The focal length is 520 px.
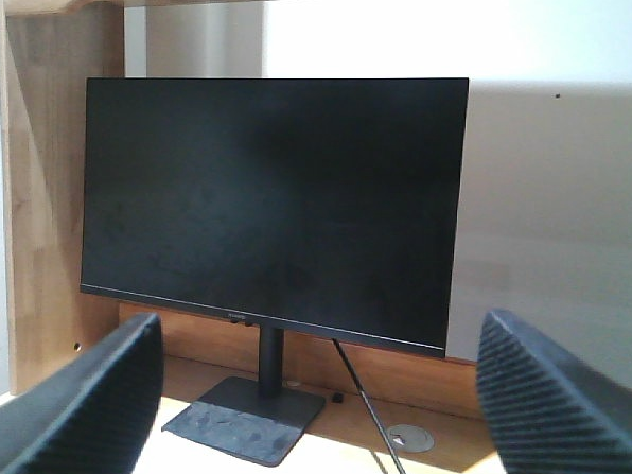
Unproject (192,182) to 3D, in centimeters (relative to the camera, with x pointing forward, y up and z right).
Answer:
(71.3, 7.4, -17.0)

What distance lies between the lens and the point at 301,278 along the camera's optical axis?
66.6 centimetres

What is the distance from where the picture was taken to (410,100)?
599 millimetres

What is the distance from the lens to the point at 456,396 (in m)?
0.797

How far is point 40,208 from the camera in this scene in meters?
0.802

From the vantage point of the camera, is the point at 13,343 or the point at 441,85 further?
the point at 13,343

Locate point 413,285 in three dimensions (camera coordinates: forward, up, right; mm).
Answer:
(616, -58, 114)

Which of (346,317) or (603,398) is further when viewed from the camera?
(346,317)

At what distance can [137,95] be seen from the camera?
28.81 inches

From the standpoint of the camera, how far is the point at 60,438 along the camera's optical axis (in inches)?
2.71

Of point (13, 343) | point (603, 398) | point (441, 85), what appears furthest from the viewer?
point (13, 343)

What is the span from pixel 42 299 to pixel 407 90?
641 millimetres

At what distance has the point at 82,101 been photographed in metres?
0.840

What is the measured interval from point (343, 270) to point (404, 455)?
10.46 inches

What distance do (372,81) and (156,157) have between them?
323mm

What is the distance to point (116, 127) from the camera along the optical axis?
75.1cm

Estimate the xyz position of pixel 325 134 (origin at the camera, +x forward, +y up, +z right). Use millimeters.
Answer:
(639, 127, 11)

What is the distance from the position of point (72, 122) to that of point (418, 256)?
0.592m

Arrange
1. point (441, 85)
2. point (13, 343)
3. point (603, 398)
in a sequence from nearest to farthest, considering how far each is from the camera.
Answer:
1. point (603, 398)
2. point (441, 85)
3. point (13, 343)

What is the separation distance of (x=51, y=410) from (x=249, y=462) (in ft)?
2.092

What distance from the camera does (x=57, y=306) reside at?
0.859 m

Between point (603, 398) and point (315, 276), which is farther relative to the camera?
point (315, 276)

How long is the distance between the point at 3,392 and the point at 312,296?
56.6 centimetres
